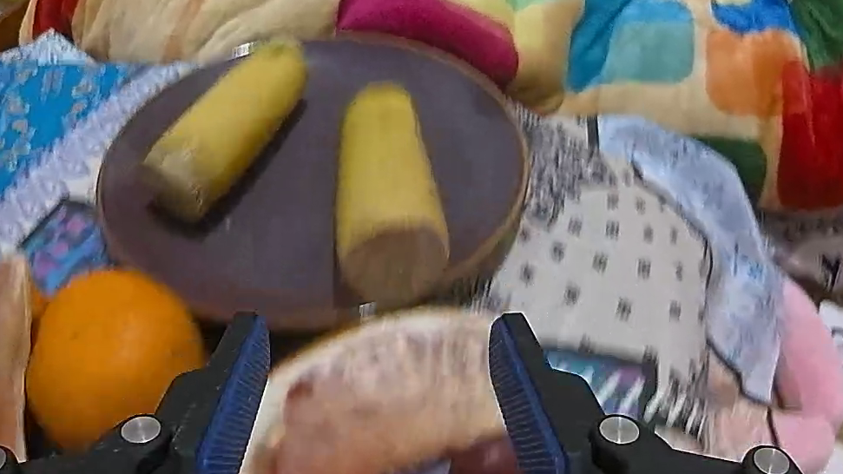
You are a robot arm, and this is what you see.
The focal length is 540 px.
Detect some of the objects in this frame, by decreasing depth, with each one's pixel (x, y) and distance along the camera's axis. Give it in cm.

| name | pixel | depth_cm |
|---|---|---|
| yellow corn cob | [205, 153] | 21.4 |
| dark round plate | [267, 249] | 21.2 |
| yellow corn cob | [391, 233] | 15.8 |
| orange fruit | [109, 345] | 13.5 |

